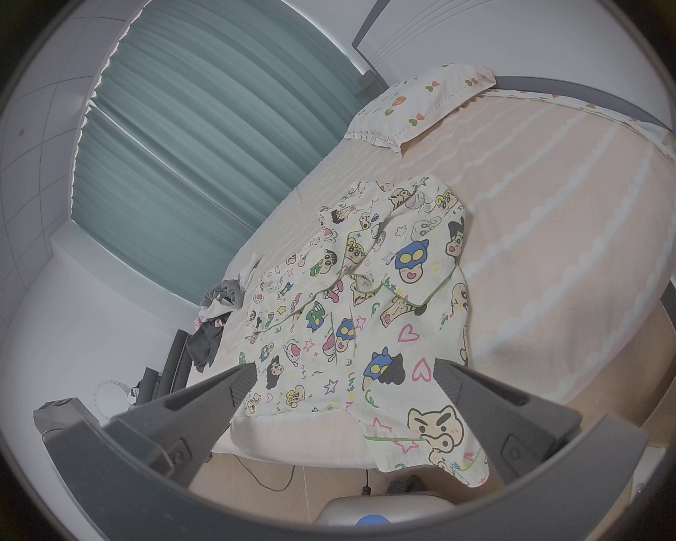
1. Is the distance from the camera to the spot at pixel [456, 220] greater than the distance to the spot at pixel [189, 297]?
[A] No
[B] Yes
[A]
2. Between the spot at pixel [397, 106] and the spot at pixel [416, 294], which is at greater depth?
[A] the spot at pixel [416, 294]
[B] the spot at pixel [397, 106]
[B]
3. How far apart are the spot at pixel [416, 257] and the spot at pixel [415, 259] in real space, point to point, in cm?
0.3 centimetres
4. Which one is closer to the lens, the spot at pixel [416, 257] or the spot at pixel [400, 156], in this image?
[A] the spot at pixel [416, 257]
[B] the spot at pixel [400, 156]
[A]
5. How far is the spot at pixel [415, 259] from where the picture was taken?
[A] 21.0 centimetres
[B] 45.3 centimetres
[A]
